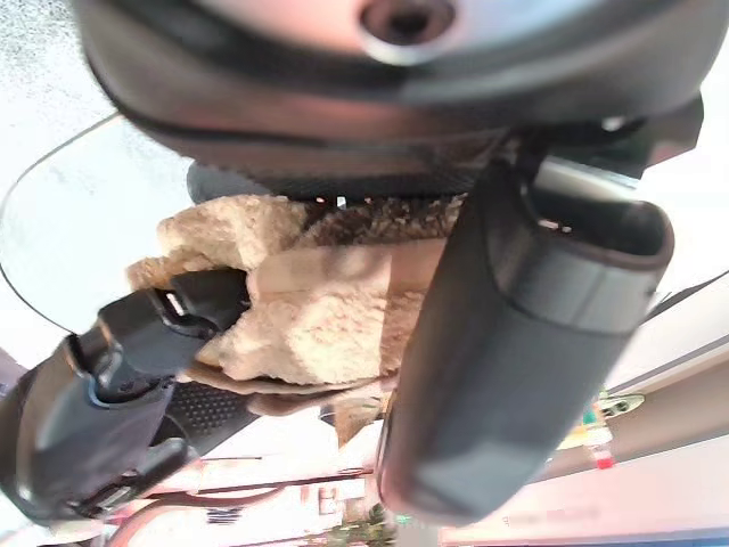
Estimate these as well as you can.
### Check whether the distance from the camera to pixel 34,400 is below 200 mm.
Yes.

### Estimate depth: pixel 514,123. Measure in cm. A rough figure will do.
5 cm.

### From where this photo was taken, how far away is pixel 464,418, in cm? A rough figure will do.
8 cm.

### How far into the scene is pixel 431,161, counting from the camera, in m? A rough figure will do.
0.06 m.

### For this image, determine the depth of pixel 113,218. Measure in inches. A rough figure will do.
31 in.

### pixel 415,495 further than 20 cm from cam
No.

